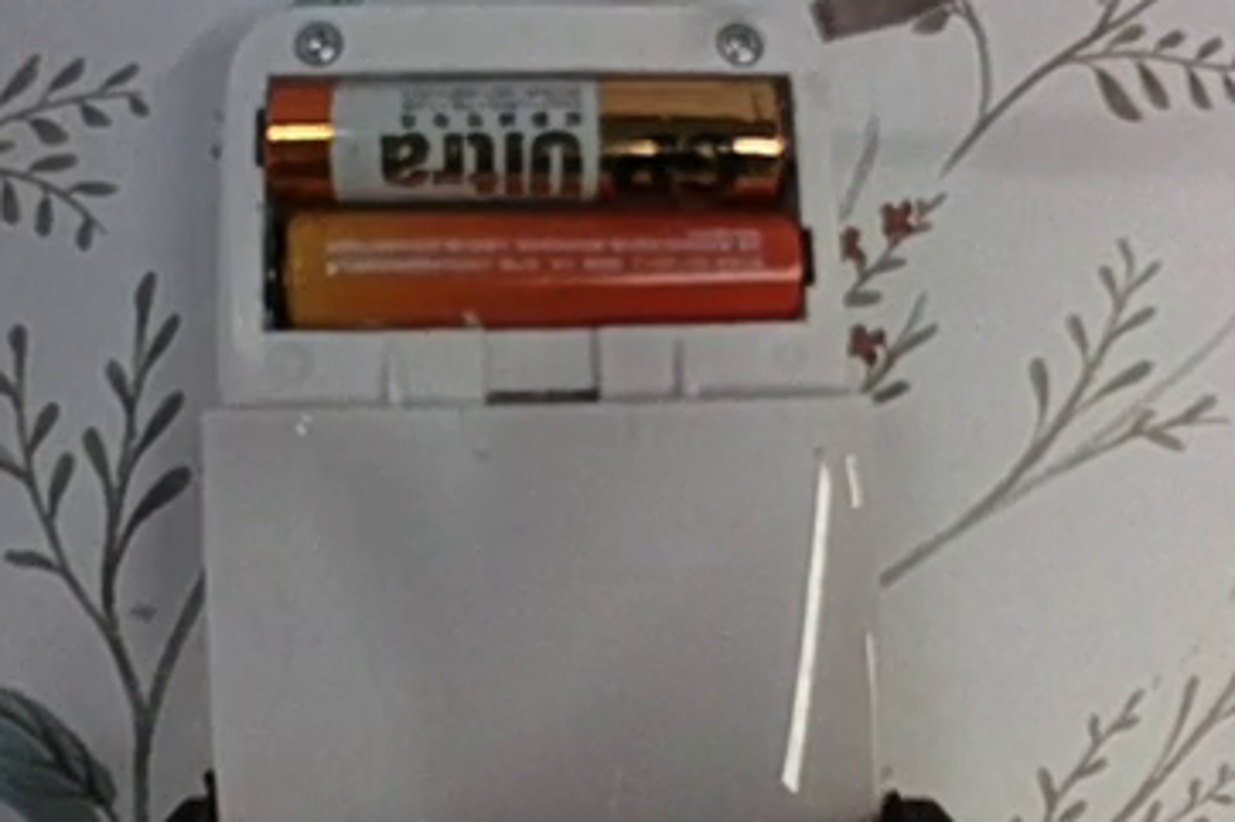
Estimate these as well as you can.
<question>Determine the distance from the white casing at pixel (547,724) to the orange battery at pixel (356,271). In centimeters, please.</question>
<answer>About 3.9 centimeters.</answer>
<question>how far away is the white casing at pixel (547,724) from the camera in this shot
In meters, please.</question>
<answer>About 0.085 meters.</answer>
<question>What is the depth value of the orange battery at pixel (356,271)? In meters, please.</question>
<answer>About 0.092 meters.</answer>
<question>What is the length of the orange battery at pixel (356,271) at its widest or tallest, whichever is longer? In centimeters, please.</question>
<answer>About 4.3 centimeters.</answer>
